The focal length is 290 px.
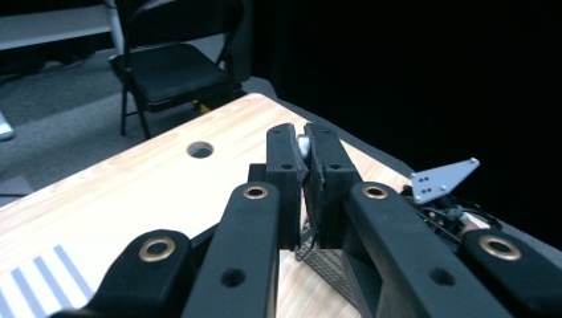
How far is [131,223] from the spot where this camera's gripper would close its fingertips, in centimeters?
39.9

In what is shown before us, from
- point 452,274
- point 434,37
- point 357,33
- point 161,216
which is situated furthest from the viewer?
point 357,33

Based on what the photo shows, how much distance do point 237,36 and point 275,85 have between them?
317 millimetres

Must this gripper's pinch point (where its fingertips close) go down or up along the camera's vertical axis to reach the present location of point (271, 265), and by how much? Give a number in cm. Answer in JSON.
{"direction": "down", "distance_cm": 2.5}

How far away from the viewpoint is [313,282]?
0.394 metres

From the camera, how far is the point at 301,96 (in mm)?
1501

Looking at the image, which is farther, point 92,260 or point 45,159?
point 45,159

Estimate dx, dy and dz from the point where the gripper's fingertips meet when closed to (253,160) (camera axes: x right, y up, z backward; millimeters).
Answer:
(-57, -8, -445)

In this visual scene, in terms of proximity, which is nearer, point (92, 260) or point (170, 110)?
point (92, 260)

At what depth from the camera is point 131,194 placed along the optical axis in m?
0.459

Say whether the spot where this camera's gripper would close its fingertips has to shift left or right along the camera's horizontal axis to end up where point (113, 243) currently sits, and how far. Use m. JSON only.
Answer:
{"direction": "left", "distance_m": 0.237}

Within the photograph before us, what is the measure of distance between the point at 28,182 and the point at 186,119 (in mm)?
767

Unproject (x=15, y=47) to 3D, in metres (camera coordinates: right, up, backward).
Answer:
(-1.590, 0.672, -1.712)

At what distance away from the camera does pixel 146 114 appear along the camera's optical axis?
5.407ft

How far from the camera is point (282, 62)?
1.486 m

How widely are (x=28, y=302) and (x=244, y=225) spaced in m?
0.417

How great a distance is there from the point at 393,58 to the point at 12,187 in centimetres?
162.9

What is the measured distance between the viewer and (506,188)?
1.009 metres

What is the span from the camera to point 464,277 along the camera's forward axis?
1.98 inches

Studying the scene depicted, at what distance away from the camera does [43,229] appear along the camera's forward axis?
1.298 ft

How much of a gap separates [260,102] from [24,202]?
0.480 metres

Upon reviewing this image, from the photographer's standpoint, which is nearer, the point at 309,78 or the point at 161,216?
the point at 161,216

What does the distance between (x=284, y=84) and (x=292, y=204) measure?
151.6 cm

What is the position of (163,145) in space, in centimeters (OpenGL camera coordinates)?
(-22.6, 2.7, -55.2)

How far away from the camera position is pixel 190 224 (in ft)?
1.422

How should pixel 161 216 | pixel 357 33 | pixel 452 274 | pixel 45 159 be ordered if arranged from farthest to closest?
pixel 45 159, pixel 357 33, pixel 161 216, pixel 452 274

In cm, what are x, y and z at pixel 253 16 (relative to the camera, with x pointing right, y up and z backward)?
(-14.1, 73.8, -148.2)
